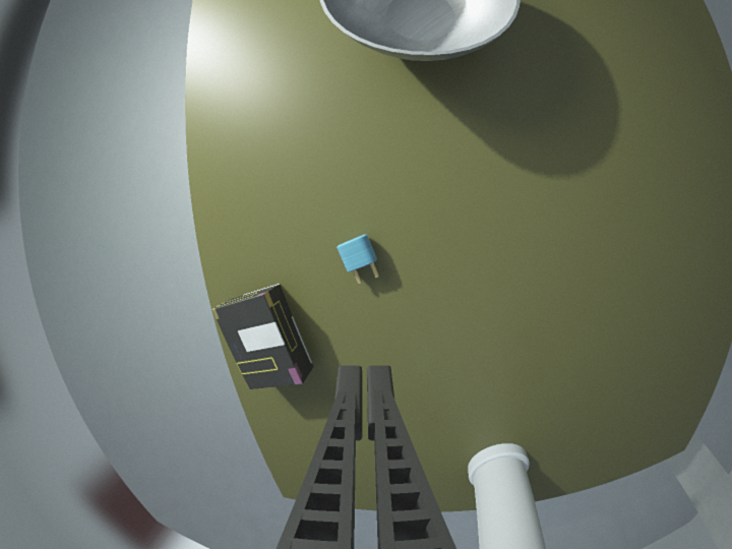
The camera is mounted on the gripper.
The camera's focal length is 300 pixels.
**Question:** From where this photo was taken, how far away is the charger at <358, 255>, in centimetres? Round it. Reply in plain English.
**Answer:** Relative to the camera, the charger at <358, 255> sits at a depth of 28cm.

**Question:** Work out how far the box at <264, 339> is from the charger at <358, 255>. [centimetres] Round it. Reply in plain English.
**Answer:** The Euclidean distance from the box at <264, 339> to the charger at <358, 255> measures 14cm.

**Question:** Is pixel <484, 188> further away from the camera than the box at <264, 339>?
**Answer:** nope

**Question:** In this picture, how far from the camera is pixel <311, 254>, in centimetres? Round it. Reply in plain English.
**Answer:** The photo places pixel <311, 254> at a depth of 31cm.

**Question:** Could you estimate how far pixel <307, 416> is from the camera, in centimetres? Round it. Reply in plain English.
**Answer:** The camera is separated from pixel <307, 416> by 37cm.

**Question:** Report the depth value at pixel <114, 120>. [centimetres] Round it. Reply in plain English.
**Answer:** The depth at pixel <114, 120> is 121cm.

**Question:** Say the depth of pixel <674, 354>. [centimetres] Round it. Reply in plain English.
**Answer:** From the lens, pixel <674, 354> is about 25cm away.

